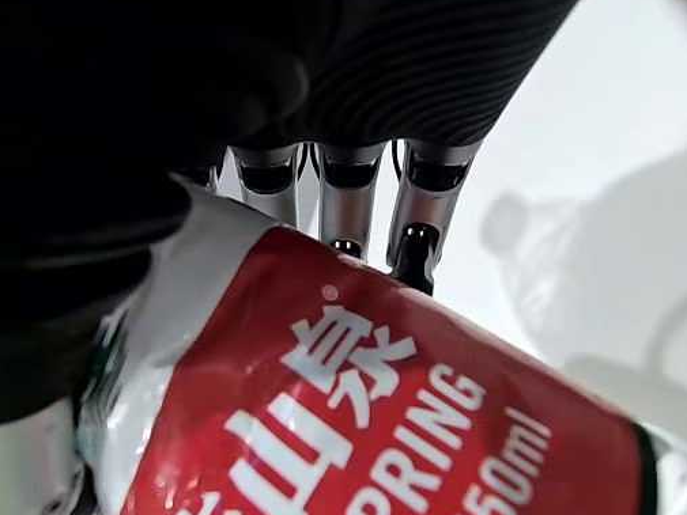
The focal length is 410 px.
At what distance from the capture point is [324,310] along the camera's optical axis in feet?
0.247

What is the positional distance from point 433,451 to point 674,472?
0.037 m

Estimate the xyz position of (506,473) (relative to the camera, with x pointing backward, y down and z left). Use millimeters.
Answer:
(-64, 34, -25)

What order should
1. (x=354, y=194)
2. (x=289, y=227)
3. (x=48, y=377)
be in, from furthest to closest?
(x=354, y=194)
(x=289, y=227)
(x=48, y=377)

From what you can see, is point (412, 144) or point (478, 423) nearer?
point (478, 423)

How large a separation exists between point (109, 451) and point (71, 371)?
17 millimetres

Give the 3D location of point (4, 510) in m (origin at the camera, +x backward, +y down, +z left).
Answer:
(-0.065, 0.044, 0.059)

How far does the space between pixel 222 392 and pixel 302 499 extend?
21mm

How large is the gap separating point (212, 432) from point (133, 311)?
2.8 centimetres

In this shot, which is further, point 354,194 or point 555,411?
point 354,194

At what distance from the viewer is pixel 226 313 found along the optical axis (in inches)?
2.94

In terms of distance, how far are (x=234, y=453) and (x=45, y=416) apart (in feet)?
0.101

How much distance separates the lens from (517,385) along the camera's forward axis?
0.075 meters

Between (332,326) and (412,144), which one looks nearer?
(332,326)

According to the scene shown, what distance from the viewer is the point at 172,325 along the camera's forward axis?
2.91 inches

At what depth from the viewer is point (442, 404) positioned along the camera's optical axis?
6.9 centimetres

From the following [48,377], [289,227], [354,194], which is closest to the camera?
[48,377]

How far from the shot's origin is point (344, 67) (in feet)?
0.202

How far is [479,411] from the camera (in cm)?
7.0

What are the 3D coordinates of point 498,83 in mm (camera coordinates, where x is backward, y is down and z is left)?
(-69, -27, -24)

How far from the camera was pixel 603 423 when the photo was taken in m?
0.071

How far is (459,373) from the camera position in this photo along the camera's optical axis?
73 mm
